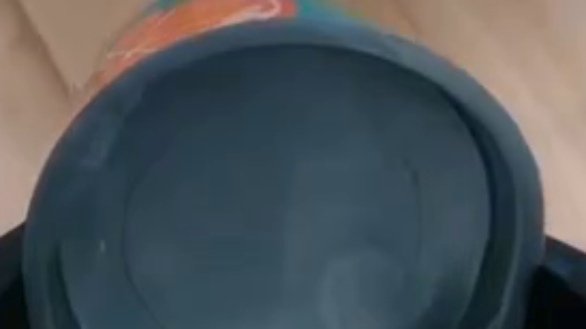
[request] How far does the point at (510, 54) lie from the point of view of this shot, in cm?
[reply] Its depth is about 36.1 centimetres.
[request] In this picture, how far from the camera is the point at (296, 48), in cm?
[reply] About 8.7 centimetres.
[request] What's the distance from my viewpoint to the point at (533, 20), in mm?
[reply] Roughly 365 millimetres.
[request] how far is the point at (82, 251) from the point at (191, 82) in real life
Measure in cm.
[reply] That's roughly 2.7 centimetres.
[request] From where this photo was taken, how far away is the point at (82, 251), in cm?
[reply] It's about 9.0 centimetres away.
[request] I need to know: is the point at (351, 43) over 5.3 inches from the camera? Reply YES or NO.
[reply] NO
